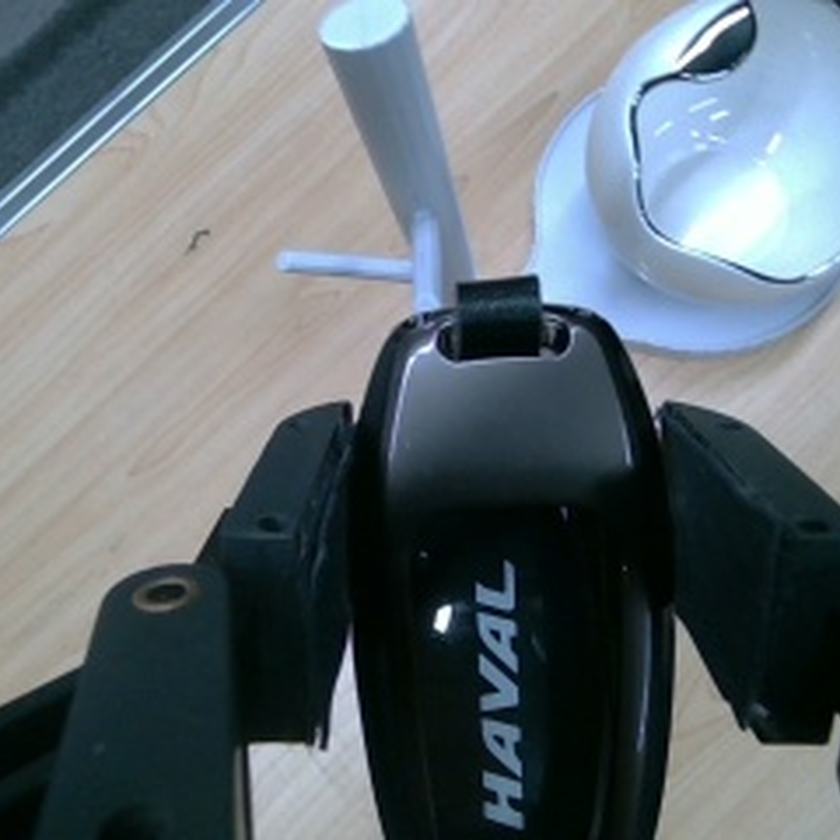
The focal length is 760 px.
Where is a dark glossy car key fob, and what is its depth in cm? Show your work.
Location: (512, 586)
Endpoints: (351, 560), (670, 560)
Size in pixels = 670 - 351 = 319 px
Real size ≈ 3.9 cm
Distance from the camera = focal length * real size / size in pixels = 760 * 3.9 / 319 = 9.3 cm
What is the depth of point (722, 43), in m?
0.31
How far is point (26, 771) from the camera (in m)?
0.07
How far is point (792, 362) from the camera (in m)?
0.38
